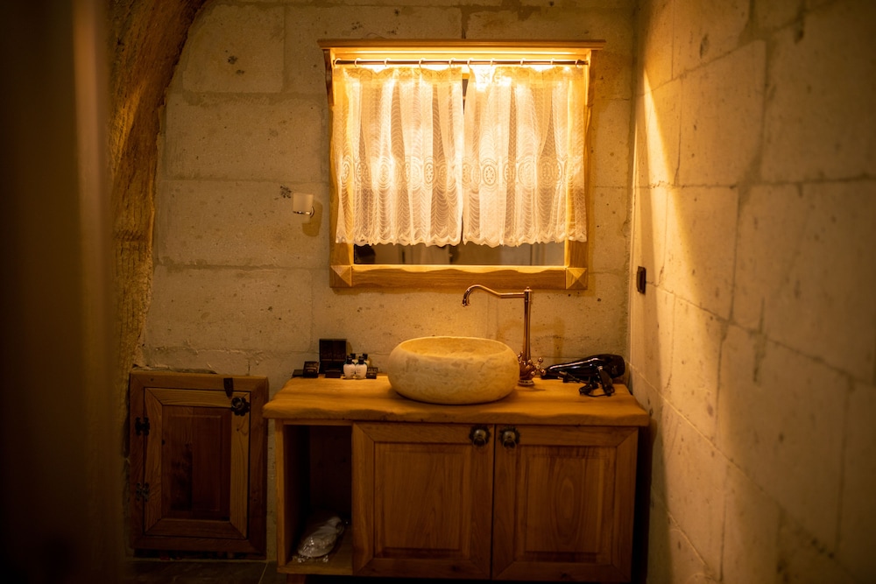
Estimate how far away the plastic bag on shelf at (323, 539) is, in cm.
257.4
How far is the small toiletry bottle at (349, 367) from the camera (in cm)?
270.7
